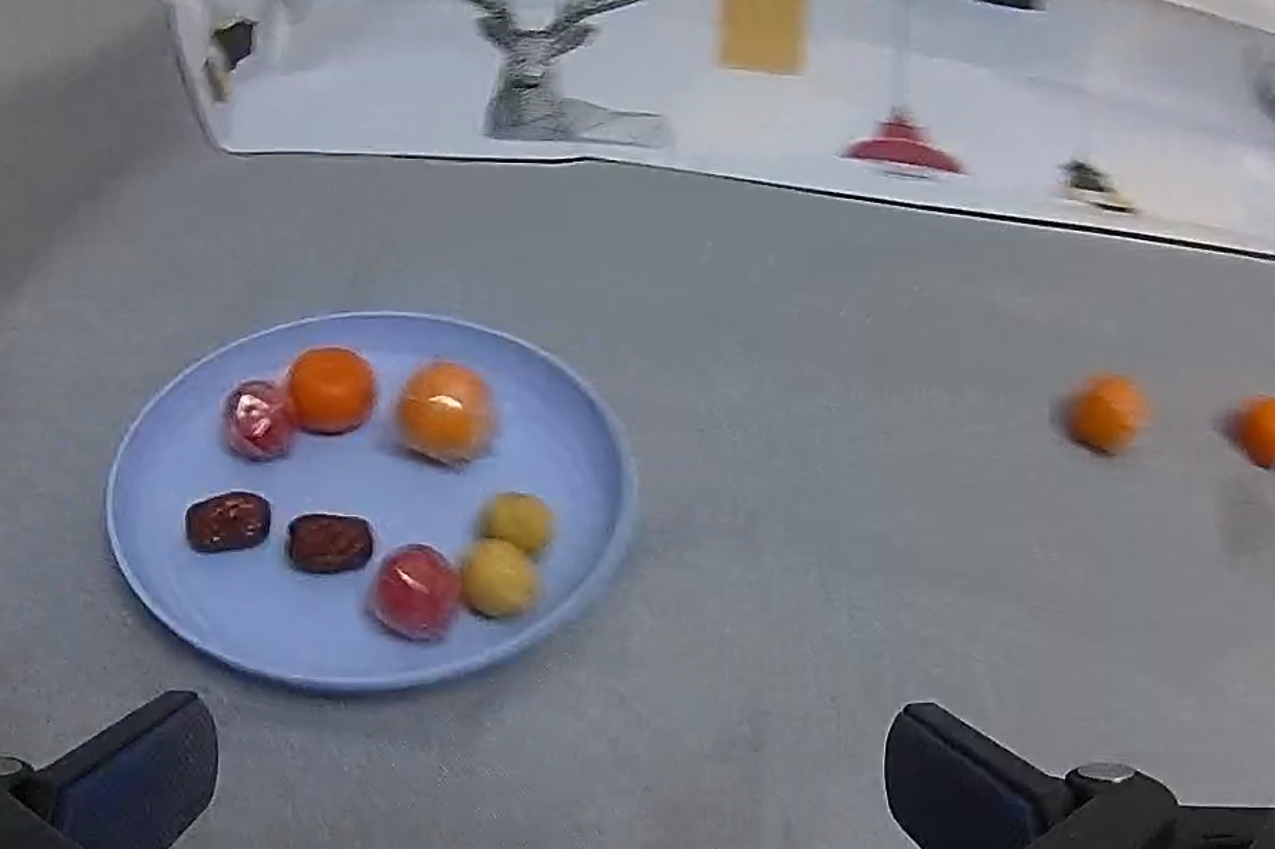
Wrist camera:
The red fruit at column 412, row 594 is fixed in place; which horizontal direction should the wrinkled red date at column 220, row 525 be shifted to reach it?
Answer: Right
Is the red fruit at column 412, row 594 too wide for the fingers, given they open to 2 in? Answer yes or no.
Answer: No
Please say which way the grey cloth at column 873, row 525 must be moved horizontally for it to be centred in this photo.
Answer: Left
The grey cloth at column 873, row 525 is fixed in place; which horizontal direction should the blue plate at column 282, row 624 be shifted to reach it?
Answer: Right
